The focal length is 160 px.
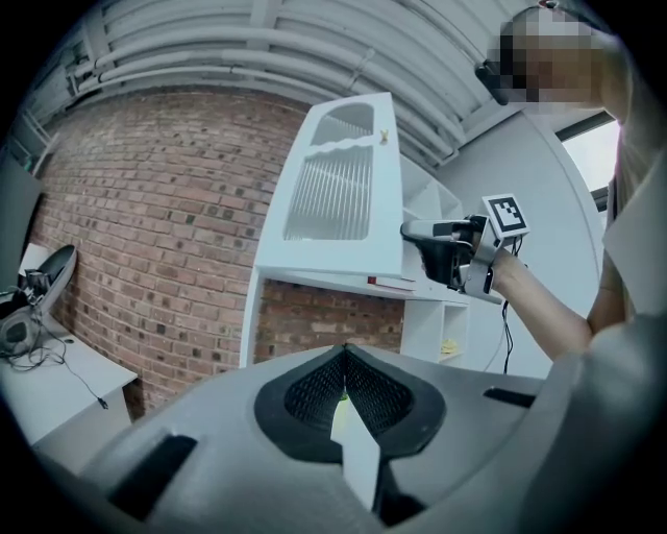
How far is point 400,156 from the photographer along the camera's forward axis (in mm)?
637

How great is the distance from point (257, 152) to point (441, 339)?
1.23 m

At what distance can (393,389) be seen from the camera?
0.197 feet

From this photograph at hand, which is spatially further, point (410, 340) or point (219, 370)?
point (410, 340)

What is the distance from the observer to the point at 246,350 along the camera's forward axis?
293 millimetres

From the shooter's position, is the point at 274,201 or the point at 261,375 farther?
the point at 274,201

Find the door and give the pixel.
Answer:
(339, 188)

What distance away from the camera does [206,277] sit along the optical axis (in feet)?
1.69

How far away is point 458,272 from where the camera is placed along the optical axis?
0.22m

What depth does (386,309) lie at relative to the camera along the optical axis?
0.82m

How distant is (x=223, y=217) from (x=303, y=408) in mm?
743

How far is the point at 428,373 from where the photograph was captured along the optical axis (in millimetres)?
64

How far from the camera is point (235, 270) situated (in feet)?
1.86

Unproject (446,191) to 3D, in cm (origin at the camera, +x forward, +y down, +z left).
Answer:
(75.0, -43.5, -63.0)

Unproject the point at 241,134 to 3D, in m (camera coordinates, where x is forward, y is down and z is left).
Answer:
(0.628, -0.727, 0.524)

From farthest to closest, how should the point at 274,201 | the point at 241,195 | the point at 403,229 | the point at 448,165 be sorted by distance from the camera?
1. the point at 448,165
2. the point at 241,195
3. the point at 274,201
4. the point at 403,229

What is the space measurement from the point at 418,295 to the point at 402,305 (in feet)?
1.23

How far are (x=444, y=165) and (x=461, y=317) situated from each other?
1486mm
